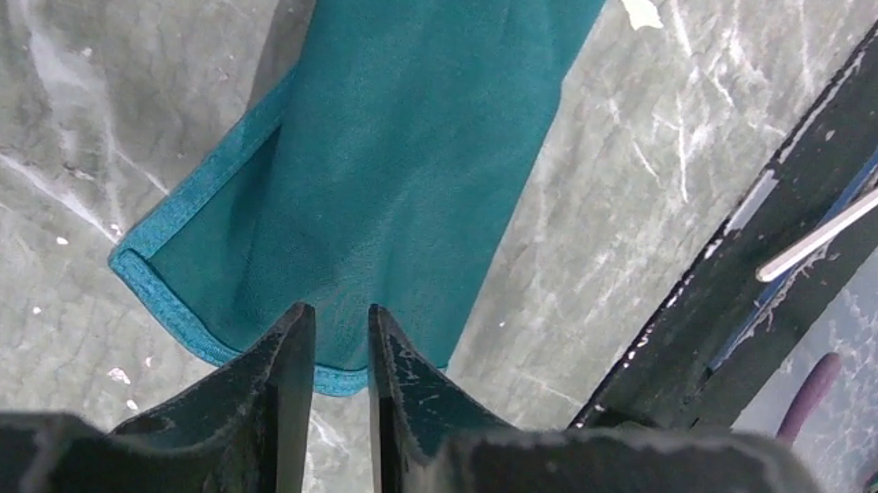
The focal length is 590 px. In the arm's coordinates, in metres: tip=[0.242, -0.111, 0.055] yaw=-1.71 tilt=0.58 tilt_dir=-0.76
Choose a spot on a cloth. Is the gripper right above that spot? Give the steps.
Cloth: pixel (343, 207)
Going straight down, the gripper lands at: (319, 283)
Gap right in the picture ≈ 0.007 m
Gap up in the picture ≈ 0.021 m
Picture right, in the arm's axes = (cos(yaw), sin(yaw)) = (cos(-1.71), sin(-1.71)) = (-0.139, -0.990)
Picture up, in the arm's axes = (-sin(yaw), cos(yaw)) = (0.990, -0.139)
Move = gap right × picture right + gap up × picture up = 0.007 × (-0.139, -0.990) + 0.021 × (0.990, -0.139) = (0.020, -0.010) m
New position = tip + move = (0.242, -0.111) + (0.020, -0.010) = (0.262, -0.121) m
Distance to move = √(0.020² + (-0.010)²) = 0.022 m
Lined up (within 0.02 m)? 0.022 ≥ 0.02, so no
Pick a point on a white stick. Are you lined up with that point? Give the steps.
White stick: pixel (807, 245)
Going straight down, the gripper lands at: (319, 283)
Gap right in the picture ≈ 0.251 m
Gap up in the picture ≈ -0.036 m (measured parallel to the ground, though from here the point appears above the landing spot)
Picture right, in the arm's axes = (cos(yaw), sin(yaw)) = (cos(-1.71), sin(-1.71)) = (-0.139, -0.990)
Picture up, in the arm's axes = (-sin(yaw), cos(yaw)) = (0.990, -0.139)
Move = gap right × picture right + gap up × picture up = 0.251 × (-0.139, -0.990) + (-0.036) × (0.990, -0.139) = (-0.071, -0.243) m
New position = tip + move = (0.242, -0.111) + (-0.071, -0.243) = (0.171, -0.354) m
Distance to move = √((-0.071)² + (-0.243)²) = 0.253 m
Lined up (within 0.02 m)? 0.253 ≥ 0.02, so no
